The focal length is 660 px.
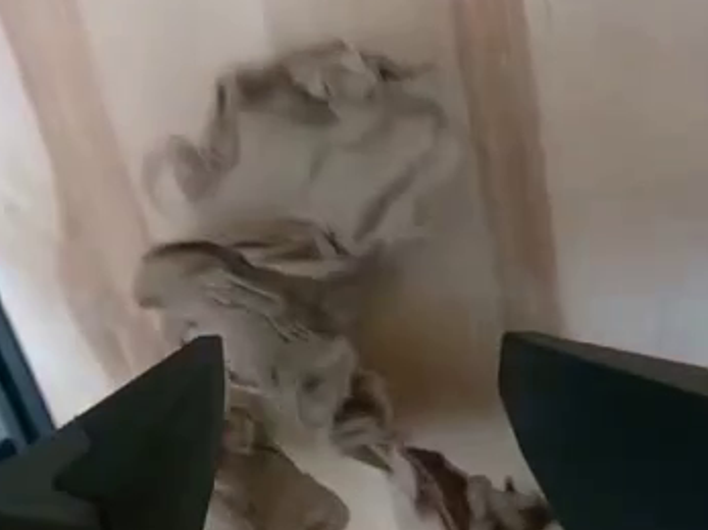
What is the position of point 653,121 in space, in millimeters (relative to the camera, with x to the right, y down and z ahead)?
(48, -23, 109)

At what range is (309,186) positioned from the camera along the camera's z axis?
0.130m

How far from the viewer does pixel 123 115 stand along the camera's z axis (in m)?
0.135

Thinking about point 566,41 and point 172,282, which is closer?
point 566,41

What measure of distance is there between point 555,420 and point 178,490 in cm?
4.8

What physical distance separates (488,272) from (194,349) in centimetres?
5.9

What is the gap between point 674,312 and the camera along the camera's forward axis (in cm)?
12.1

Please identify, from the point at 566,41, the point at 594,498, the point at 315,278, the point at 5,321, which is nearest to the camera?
the point at 594,498

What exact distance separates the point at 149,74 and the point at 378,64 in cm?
4.8

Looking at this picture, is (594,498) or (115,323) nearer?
(594,498)

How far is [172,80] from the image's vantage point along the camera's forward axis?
5.07 inches

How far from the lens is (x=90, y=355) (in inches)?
6.63

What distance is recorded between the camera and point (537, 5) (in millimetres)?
106

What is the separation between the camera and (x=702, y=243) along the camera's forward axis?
115mm

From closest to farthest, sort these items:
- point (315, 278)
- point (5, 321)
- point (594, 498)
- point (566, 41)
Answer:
point (594, 498), point (566, 41), point (315, 278), point (5, 321)

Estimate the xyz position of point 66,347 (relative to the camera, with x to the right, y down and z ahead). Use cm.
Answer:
(-7.6, 2.2, 16.9)

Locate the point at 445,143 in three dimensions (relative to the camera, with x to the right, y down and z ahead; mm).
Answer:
(16, -22, 119)

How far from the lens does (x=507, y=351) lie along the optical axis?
0.105 m

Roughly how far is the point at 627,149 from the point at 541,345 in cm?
3.8

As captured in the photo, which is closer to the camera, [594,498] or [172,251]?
[594,498]

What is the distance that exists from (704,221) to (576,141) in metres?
0.024

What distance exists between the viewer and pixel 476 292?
0.427 ft

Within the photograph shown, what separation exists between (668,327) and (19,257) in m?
0.146
